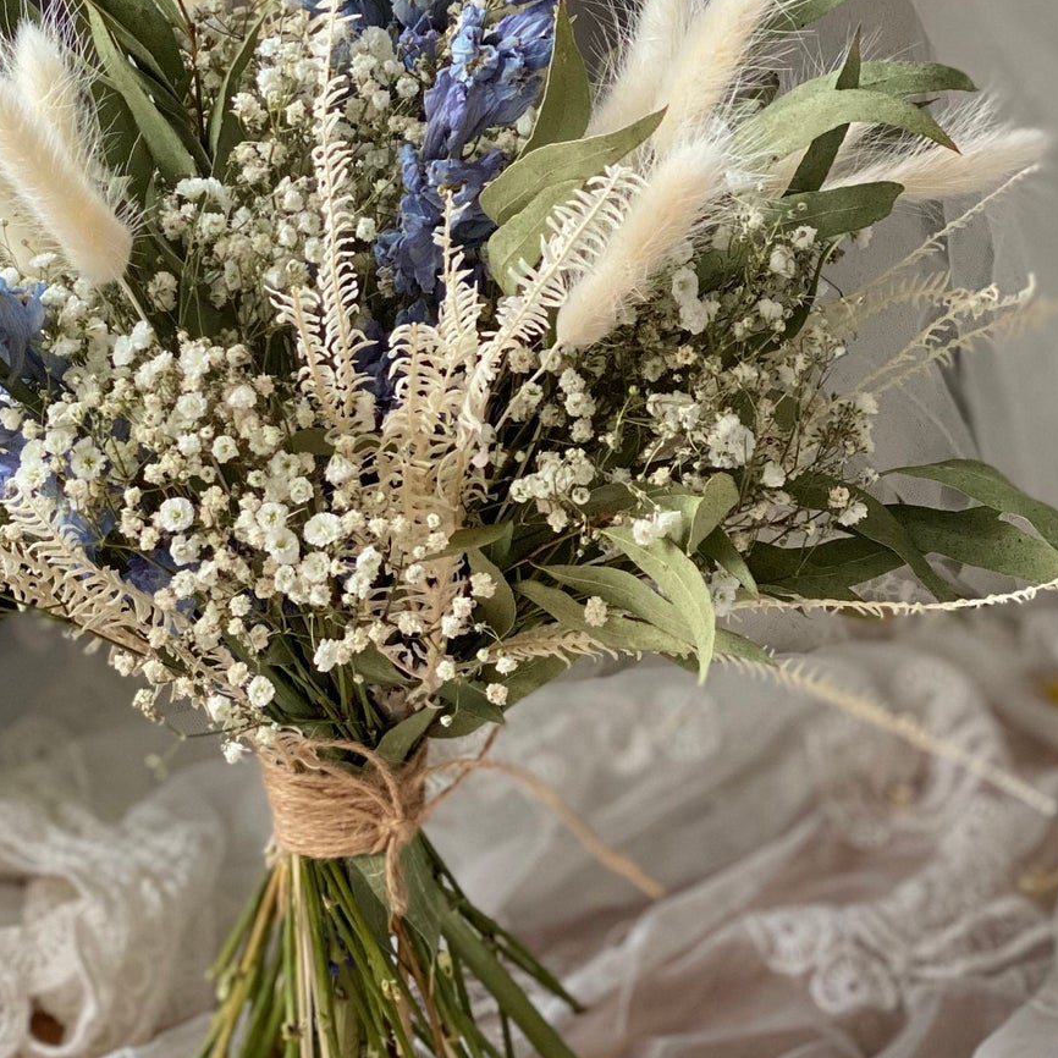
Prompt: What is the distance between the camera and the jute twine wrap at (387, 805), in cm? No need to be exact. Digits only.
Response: 75

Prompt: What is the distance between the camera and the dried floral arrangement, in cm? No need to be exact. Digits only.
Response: 67

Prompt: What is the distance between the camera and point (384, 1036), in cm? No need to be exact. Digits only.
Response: 78

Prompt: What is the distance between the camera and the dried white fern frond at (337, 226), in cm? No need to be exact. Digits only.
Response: 66

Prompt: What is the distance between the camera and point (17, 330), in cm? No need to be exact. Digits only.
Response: 68

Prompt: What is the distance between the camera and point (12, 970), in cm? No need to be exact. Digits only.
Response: 91

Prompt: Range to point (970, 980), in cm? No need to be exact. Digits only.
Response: 92

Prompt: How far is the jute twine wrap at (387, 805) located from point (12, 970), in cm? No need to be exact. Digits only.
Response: 21

